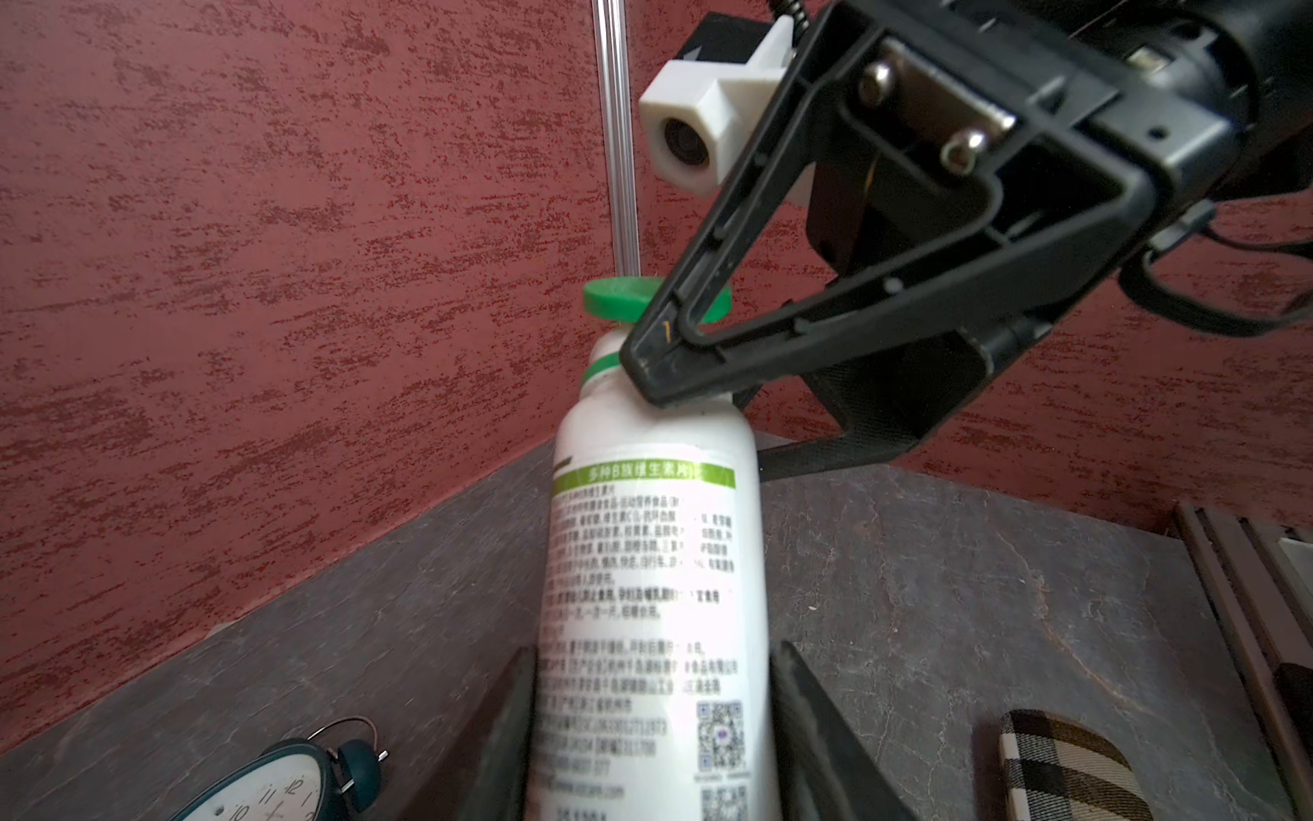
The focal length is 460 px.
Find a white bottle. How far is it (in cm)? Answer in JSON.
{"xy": [654, 742], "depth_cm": 7.0}
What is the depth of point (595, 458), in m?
0.093
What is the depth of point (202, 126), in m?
0.368
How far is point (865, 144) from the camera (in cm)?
9.1
